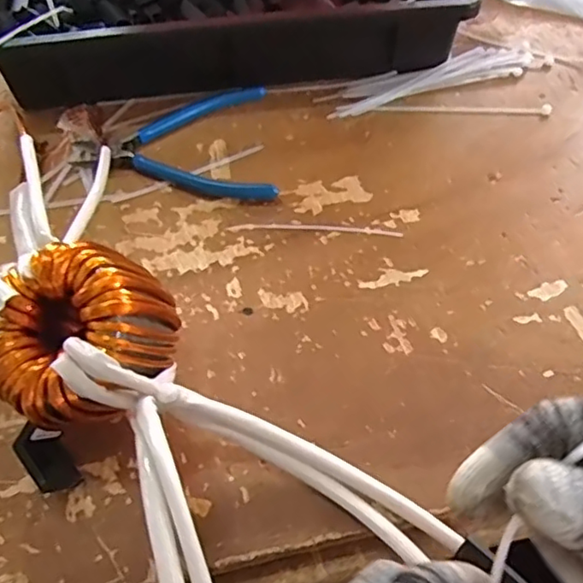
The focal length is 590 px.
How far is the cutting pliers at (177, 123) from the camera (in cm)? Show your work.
Edge pixels: (73, 145), (277, 195)
Actual size across the line of sight: about 15.5 cm
Size in the image = sqrt((277 - 73)^2 + (195 - 145)^2) = 210 px
Distance from the camera = focal length * actual size / size in the image = 590 * 15.5 / 210 = 43.5 cm
